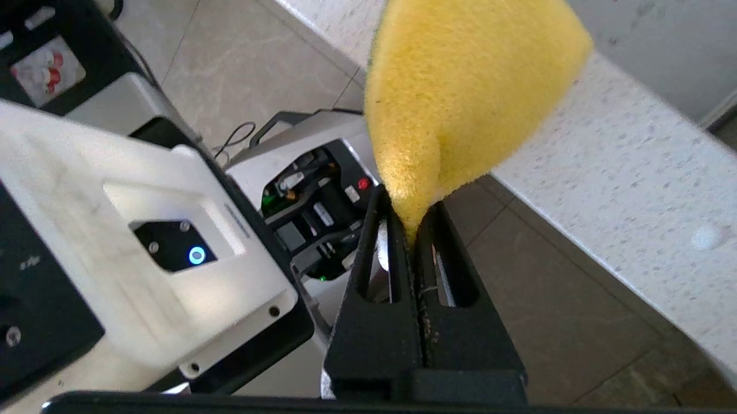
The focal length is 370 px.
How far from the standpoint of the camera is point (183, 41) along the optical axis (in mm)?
1717

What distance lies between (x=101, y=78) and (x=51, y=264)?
35.3 centimetres

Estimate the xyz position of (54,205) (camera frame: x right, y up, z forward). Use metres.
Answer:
(-0.136, 0.003, 0.162)

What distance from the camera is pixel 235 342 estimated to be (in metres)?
0.388

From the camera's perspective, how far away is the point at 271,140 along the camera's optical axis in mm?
1285

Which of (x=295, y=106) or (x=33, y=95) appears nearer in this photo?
(x=33, y=95)

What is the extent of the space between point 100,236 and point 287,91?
1489 mm

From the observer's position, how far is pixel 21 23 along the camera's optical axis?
0.424 meters

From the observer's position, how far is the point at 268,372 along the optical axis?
386mm

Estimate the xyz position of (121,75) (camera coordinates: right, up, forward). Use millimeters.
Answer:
(-265, 149, 402)

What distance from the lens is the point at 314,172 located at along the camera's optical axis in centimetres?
126.9

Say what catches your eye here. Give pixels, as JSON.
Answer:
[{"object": "sponge", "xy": [460, 91]}]

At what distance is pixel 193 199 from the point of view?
345mm

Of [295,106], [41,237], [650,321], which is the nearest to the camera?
[41,237]

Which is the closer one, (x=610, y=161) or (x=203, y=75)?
(x=610, y=161)

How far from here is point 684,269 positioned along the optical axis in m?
0.251

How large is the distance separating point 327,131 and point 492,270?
76.1cm
